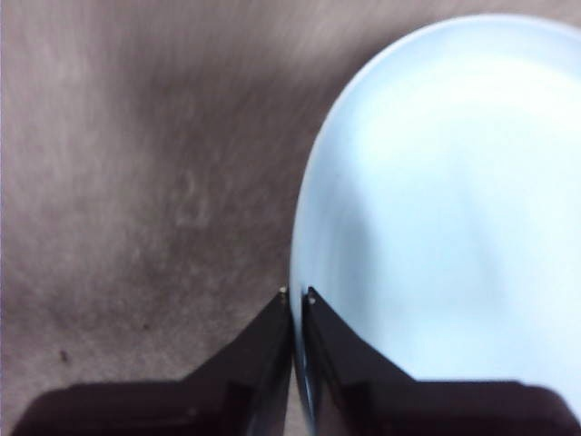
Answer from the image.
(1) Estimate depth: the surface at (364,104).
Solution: about 157 mm
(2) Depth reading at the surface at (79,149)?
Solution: about 163 mm
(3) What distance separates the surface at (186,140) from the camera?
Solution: about 167 mm
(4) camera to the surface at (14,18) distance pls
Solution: about 169 mm
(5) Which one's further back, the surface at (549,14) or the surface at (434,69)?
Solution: the surface at (549,14)
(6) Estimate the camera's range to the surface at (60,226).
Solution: about 158 mm
